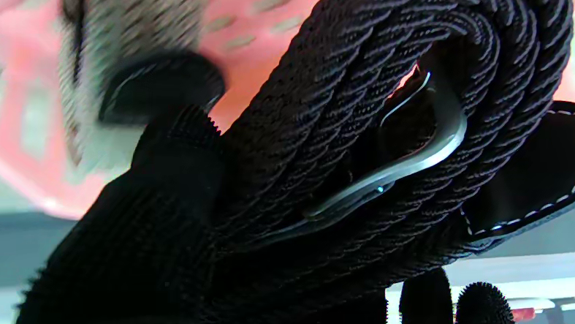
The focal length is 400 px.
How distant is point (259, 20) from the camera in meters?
0.197

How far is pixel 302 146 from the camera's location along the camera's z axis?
0.088 m

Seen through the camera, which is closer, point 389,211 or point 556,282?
point 389,211

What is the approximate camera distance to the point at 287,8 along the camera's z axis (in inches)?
7.53

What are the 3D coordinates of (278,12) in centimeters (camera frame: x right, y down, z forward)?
(-0.3, -6.9, 19.4)

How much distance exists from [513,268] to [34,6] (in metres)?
0.496

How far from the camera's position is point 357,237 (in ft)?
0.327

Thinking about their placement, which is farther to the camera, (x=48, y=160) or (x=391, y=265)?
(x=48, y=160)

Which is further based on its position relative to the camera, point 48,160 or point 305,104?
point 48,160

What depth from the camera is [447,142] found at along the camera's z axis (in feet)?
0.278

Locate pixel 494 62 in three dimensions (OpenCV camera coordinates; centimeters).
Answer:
(4.2, -2.0, 7.8)

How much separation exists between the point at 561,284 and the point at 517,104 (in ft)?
1.560

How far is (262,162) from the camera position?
0.298ft

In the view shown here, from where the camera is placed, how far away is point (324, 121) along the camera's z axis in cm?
8.5

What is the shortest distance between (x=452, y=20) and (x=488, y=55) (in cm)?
1.1

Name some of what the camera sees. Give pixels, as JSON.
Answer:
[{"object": "silver buckle", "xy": [405, 163]}, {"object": "rolled black braided belt", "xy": [387, 84]}]

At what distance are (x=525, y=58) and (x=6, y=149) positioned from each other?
198 millimetres

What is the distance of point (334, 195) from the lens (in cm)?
9.6
